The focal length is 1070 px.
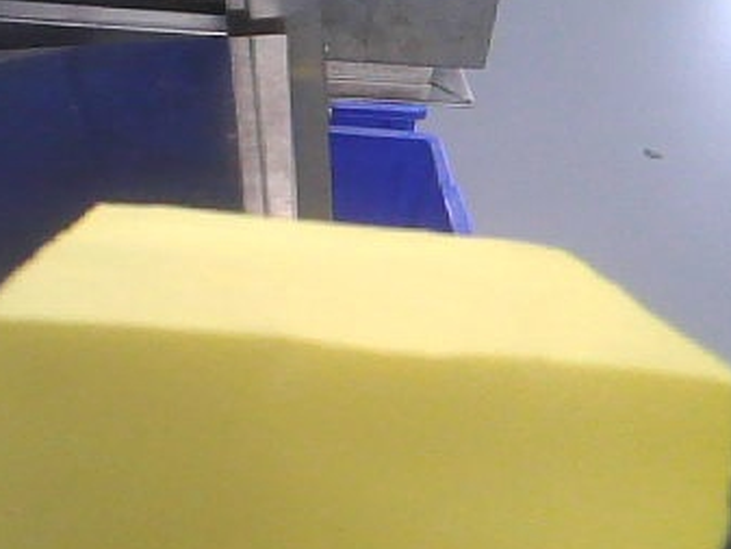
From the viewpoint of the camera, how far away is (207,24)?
0.700 meters

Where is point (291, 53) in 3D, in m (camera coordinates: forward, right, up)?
(0.690, -0.048, 0.145)

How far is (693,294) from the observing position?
1564 mm

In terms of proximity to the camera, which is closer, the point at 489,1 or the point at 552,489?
the point at 552,489

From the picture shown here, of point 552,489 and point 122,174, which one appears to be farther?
point 122,174

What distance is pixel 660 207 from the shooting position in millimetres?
1721

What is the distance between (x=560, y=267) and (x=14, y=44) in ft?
2.161

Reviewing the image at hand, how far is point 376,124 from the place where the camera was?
1.306m

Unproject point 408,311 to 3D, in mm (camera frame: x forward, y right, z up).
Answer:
(81, 3, -3)

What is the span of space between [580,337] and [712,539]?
0.057ft

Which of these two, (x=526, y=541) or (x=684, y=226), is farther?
(x=684, y=226)

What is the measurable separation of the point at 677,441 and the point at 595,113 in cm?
192.1

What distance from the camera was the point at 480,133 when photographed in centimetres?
189.1

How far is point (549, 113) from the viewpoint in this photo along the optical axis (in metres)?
1.937

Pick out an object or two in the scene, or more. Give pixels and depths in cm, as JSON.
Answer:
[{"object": "yellow foam block", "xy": [343, 495], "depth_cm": 7.6}]

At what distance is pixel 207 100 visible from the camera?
62.1 cm

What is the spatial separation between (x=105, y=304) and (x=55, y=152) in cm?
53.8

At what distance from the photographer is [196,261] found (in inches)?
3.44
